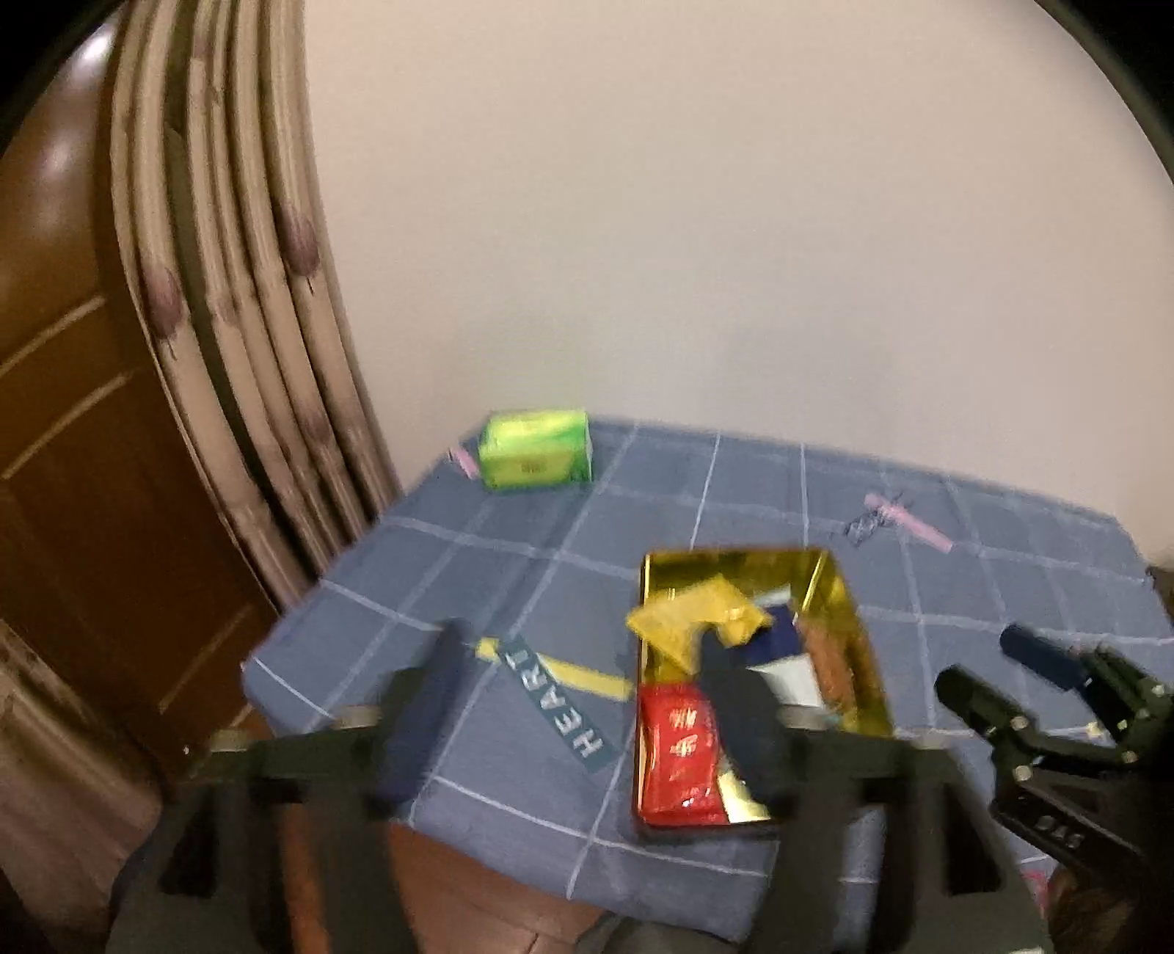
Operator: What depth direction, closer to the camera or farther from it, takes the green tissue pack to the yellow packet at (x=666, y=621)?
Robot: Closer
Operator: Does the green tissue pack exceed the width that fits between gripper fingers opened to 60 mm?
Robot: Yes
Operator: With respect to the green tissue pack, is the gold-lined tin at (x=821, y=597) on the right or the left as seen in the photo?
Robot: Right
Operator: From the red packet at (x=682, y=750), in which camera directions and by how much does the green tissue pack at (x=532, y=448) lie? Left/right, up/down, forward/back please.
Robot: Left by 123 mm; up by 228 mm; forward by 275 mm
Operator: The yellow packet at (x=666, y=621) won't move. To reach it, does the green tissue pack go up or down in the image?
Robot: Down
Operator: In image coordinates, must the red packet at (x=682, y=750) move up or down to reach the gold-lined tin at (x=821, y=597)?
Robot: Up
